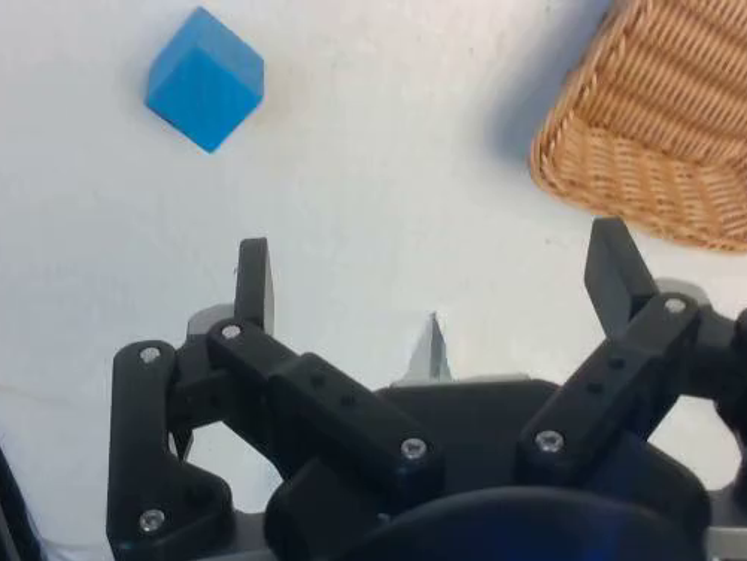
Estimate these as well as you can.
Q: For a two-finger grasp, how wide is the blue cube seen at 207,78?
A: 6.6 cm
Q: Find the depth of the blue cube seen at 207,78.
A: 50.9 cm
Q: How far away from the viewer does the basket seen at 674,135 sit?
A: 58.0 cm
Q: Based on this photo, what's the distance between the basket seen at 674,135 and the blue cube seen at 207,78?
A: 29.7 cm
